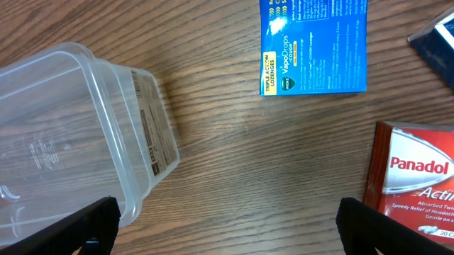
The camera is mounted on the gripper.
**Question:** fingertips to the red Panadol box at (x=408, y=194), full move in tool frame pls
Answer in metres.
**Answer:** 0.142 m right, 0.050 m down, 0.068 m forward.

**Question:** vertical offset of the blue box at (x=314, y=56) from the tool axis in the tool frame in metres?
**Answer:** 0.047 m up.

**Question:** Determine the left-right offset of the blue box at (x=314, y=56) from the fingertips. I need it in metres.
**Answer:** 0.068 m right.

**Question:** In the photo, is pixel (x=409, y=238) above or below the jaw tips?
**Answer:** Below.

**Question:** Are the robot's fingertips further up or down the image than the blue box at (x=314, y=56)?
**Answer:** Down.

